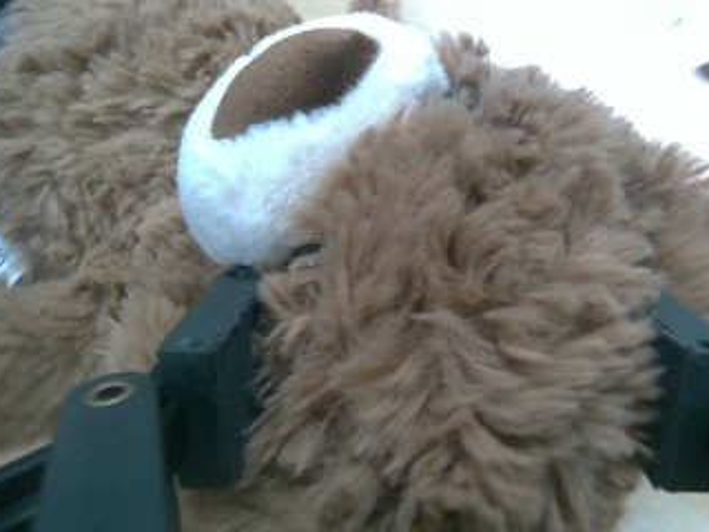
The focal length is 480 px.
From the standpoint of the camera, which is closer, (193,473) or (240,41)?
(193,473)

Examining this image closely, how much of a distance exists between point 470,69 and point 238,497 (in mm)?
86

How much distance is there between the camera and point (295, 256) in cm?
8.6

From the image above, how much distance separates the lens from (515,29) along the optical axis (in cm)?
39.7

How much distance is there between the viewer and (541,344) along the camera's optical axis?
0.228ft

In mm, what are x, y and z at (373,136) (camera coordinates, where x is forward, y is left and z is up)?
(84, -3, 23)

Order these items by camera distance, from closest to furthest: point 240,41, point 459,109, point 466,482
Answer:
1. point 466,482
2. point 459,109
3. point 240,41

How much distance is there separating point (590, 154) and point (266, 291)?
6.0 centimetres

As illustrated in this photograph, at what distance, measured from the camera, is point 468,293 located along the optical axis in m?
0.072

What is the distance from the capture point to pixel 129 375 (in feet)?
0.231

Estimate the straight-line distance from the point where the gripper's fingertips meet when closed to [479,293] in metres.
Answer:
0.040

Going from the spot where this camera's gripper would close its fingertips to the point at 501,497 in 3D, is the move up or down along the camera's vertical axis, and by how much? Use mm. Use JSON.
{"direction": "down", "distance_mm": 25}

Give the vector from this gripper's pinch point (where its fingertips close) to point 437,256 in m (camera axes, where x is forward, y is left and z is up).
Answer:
(-0.037, 0.003, 0.008)

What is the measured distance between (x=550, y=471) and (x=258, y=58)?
91 mm

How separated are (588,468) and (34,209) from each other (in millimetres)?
163

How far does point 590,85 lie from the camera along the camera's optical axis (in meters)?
0.309

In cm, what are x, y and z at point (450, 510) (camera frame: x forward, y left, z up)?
(6.5, -1.3, -3.4)

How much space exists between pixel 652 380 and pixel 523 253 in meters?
0.027

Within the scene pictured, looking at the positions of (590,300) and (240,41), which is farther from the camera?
(240,41)

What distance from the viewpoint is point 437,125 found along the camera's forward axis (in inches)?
3.26

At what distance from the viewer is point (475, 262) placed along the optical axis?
0.074 m

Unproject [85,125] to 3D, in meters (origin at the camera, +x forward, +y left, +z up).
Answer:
(0.154, 0.083, 0.044)

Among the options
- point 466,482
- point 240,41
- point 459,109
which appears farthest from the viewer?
point 240,41

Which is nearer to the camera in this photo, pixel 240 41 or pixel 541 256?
pixel 541 256

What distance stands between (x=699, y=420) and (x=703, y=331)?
0.013 m

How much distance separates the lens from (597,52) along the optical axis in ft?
1.145

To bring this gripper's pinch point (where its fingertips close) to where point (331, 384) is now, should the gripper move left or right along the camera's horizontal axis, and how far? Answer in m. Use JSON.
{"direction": "left", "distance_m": 0.019}
